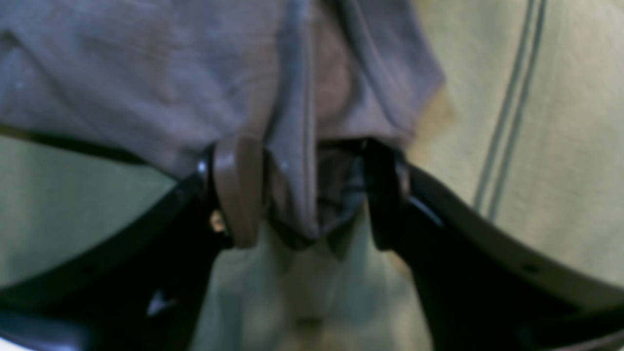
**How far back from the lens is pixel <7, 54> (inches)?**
4.2 in from the camera.

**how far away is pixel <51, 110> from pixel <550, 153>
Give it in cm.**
It comes to 21.0 cm.

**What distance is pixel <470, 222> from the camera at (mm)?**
It's 65 mm away.

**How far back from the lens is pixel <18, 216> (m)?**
Roughly 0.127 m.

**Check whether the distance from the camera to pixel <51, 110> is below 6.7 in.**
Yes.

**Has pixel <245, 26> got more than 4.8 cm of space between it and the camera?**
Yes.

